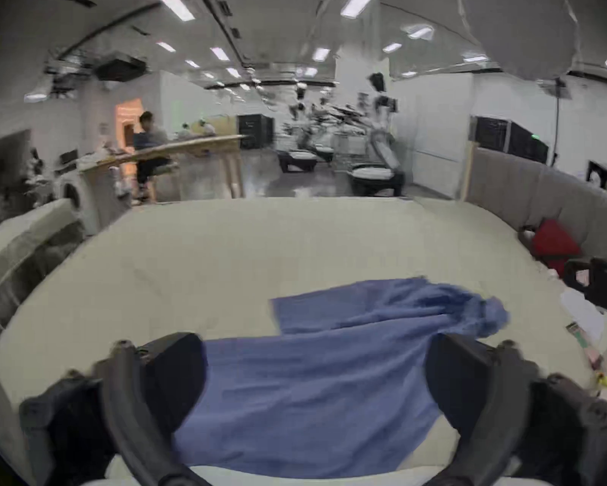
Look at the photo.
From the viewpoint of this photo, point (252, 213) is 88 centimeters away.
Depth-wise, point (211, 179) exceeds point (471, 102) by 193 centimeters.
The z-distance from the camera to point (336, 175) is 357 centimeters.
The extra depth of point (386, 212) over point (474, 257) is 33 centimeters.
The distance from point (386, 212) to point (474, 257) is 42 centimeters.
